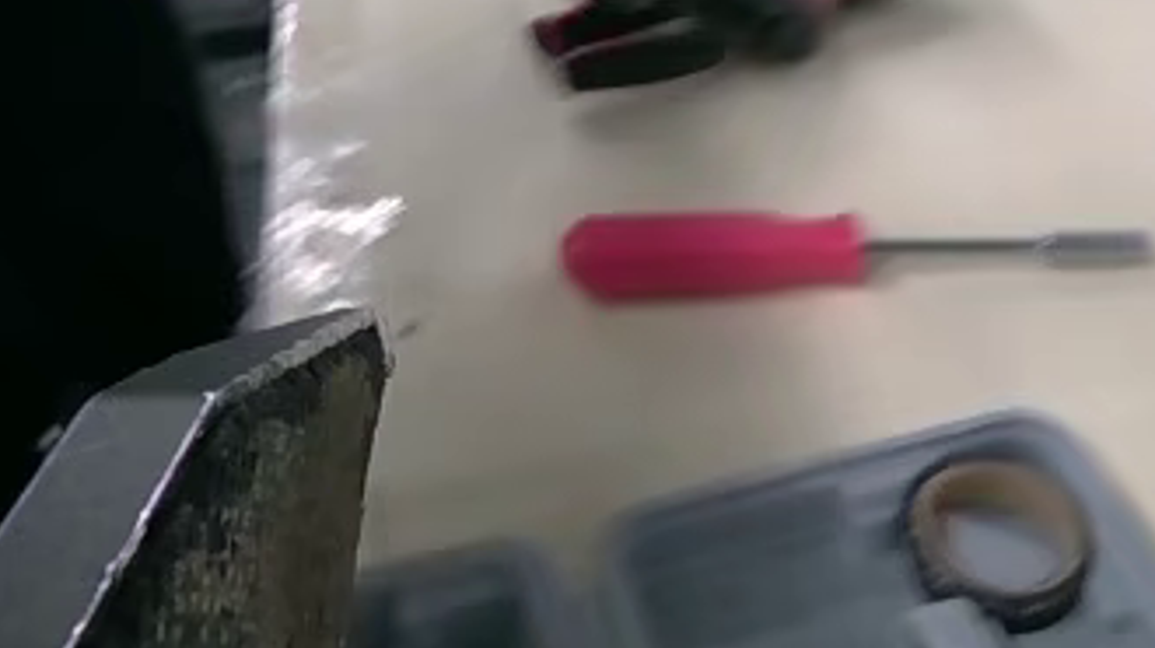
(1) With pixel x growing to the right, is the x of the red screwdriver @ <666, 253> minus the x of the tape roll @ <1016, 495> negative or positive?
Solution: Negative.
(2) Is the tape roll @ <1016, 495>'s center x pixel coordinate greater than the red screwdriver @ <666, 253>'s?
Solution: Yes.
